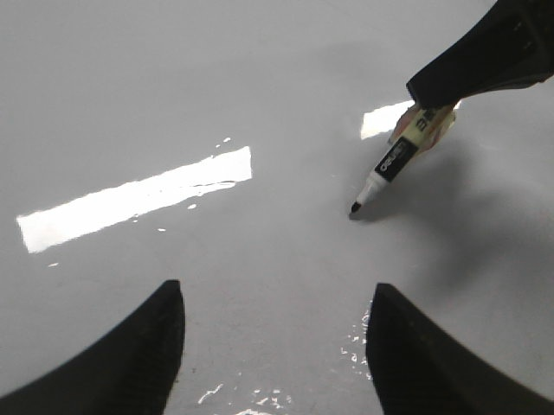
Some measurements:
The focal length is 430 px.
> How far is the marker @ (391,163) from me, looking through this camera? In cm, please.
Roughly 27.8 cm from the viewpoint.
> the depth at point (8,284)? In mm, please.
Its depth is about 203 mm.
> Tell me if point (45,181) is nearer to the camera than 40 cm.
yes
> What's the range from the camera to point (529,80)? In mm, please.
It's about 230 mm away.
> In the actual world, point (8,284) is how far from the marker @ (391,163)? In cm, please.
They're about 22.3 cm apart.
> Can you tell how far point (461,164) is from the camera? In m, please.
It's 0.362 m away.
